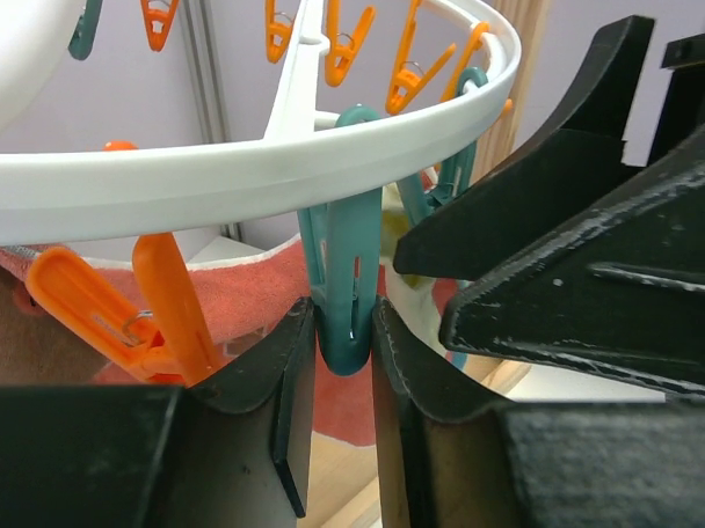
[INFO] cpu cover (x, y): No cpu cover in this image.
